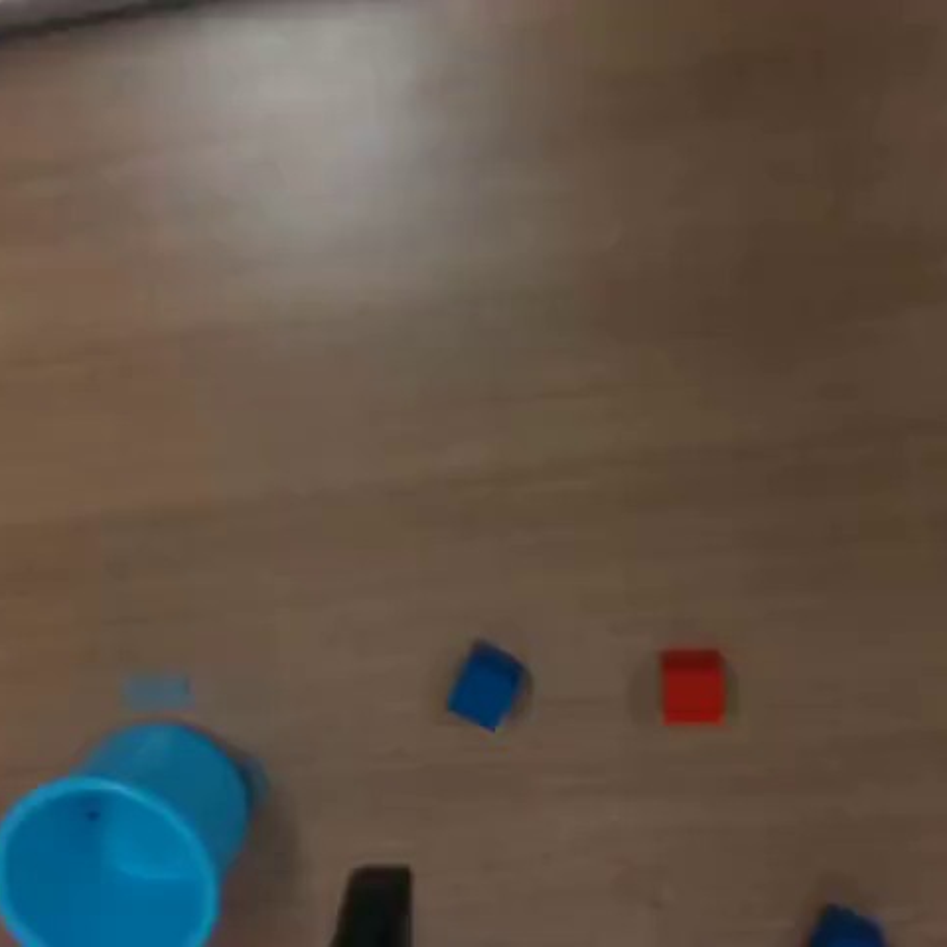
If the blue cup near <109, 859> were nudged slightly rightward in the image, would it get farther sideways from the red cube near <689, 687>?

No

Within the frame, could more equal-width items be lined up side by side to the left of the red cube near <689, 687> than to its right?

Yes

Leave the leftmost of the two items and take the other. Which one gets taken, the blue cube near <484, 683> or the blue cup near <109, 859>?

The blue cube

